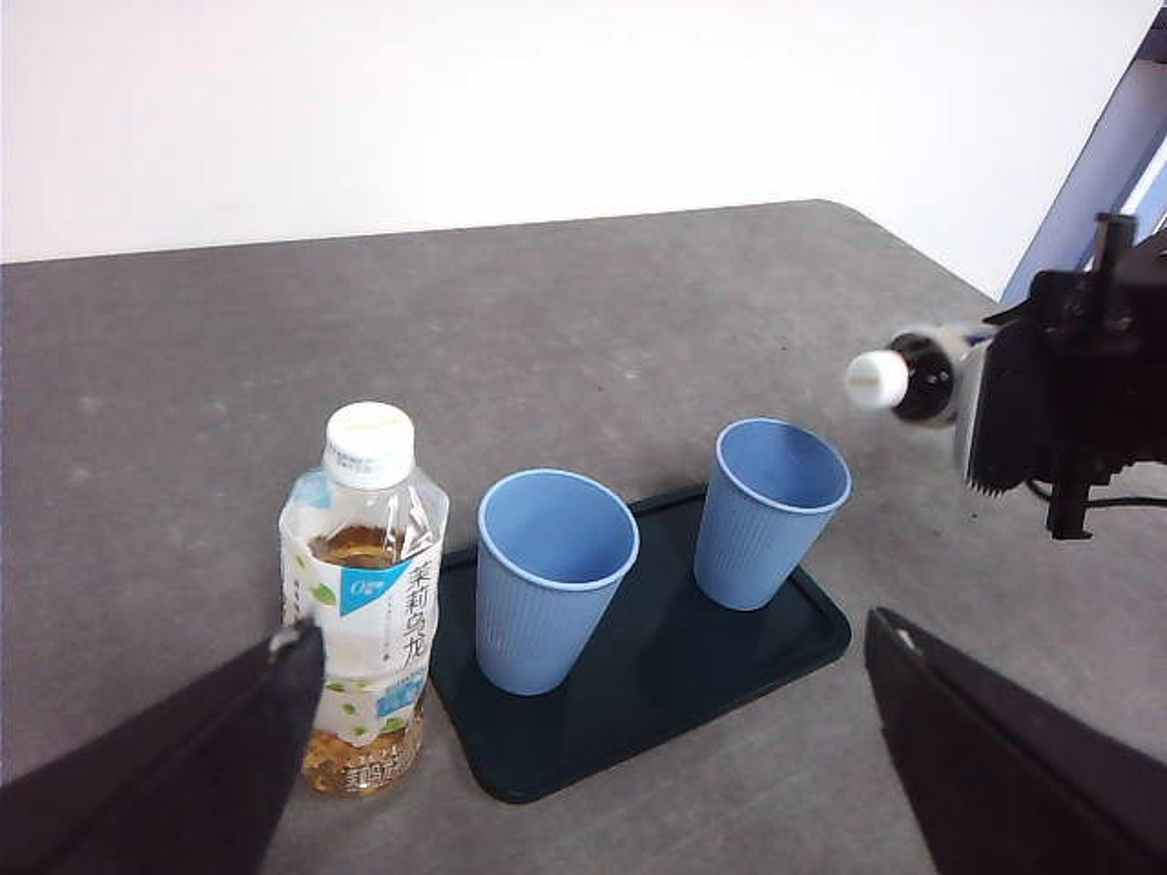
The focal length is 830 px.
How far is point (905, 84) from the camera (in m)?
1.12
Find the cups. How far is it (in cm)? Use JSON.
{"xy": [777, 513], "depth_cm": 47.5}
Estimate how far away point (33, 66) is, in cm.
59.6
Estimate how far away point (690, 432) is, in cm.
69.3
